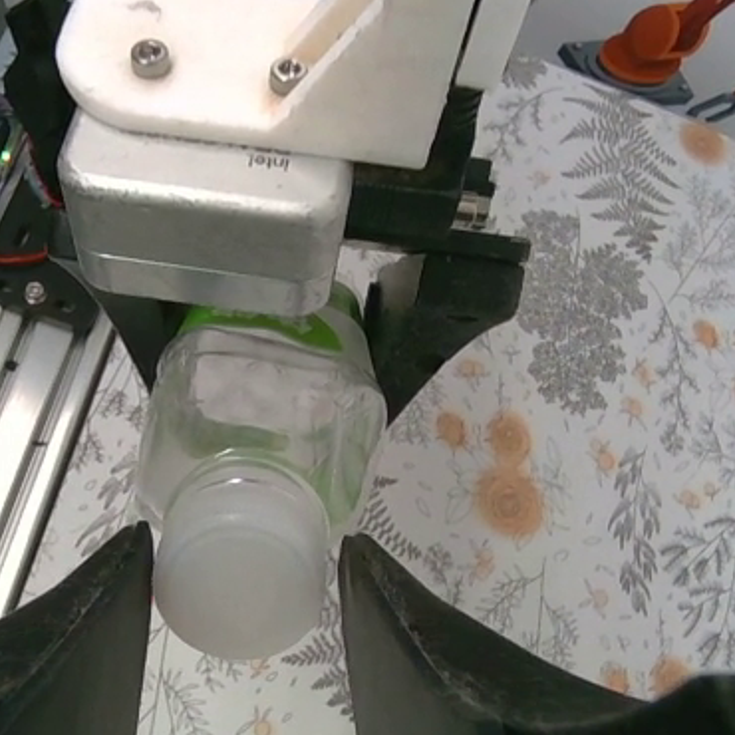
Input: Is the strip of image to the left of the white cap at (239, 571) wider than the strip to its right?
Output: No
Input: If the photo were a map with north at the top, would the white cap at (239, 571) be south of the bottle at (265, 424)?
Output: Yes
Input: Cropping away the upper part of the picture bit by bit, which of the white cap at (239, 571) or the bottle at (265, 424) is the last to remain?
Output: The white cap
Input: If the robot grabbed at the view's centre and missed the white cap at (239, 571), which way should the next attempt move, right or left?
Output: Left
